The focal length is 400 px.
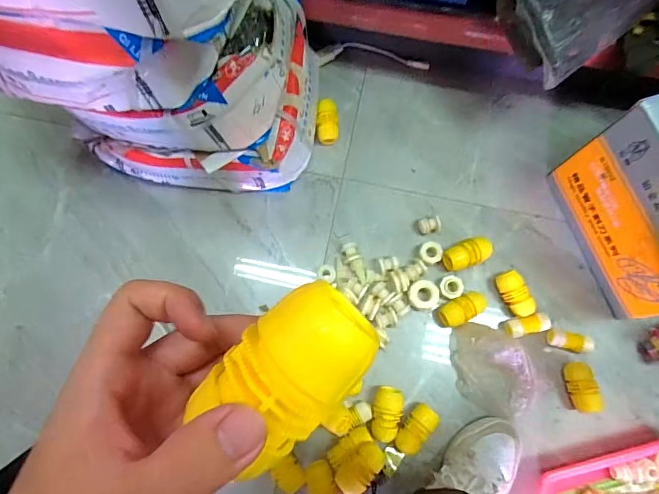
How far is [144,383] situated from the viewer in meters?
0.16

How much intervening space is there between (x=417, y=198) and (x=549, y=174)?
0.827 feet

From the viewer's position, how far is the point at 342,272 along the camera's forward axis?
714 millimetres

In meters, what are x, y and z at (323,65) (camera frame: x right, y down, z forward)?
(-0.013, -0.365, 0.797)

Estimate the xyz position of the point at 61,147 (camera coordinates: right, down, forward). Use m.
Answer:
(-0.519, -0.193, 0.770)

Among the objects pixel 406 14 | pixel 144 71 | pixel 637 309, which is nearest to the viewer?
pixel 144 71

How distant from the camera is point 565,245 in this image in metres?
0.74

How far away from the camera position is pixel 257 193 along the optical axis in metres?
0.75

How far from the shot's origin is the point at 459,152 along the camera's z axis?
0.76 metres

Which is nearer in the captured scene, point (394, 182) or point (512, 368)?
point (512, 368)

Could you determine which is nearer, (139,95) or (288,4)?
(139,95)

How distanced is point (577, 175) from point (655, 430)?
0.43 metres

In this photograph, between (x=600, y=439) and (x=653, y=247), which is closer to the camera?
(x=653, y=247)

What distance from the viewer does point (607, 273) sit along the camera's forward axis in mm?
691

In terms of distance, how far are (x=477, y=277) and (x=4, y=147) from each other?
940mm

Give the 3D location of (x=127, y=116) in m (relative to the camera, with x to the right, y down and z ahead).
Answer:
(-0.269, -0.175, 0.531)

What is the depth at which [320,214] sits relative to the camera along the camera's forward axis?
0.75 metres

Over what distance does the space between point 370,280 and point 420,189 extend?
0.20 metres

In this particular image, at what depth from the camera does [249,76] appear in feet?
1.77

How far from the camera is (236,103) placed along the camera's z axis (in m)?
0.56

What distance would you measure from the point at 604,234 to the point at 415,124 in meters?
0.38

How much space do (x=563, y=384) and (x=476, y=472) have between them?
23.2cm

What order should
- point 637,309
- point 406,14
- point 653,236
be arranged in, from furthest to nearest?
point 406,14 → point 637,309 → point 653,236
